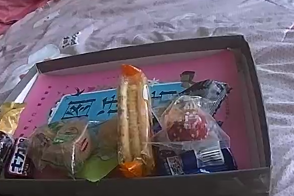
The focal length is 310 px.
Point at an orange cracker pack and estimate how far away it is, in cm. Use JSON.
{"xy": [133, 122], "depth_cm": 23.2}
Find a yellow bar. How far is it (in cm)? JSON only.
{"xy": [7, 116], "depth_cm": 31.3}
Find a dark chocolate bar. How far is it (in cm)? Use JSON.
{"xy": [17, 160], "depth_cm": 27.3}
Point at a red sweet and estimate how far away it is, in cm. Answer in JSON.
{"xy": [189, 122], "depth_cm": 22.3}
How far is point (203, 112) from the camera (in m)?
0.227
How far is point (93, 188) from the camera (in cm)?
22.7
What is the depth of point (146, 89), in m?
0.253
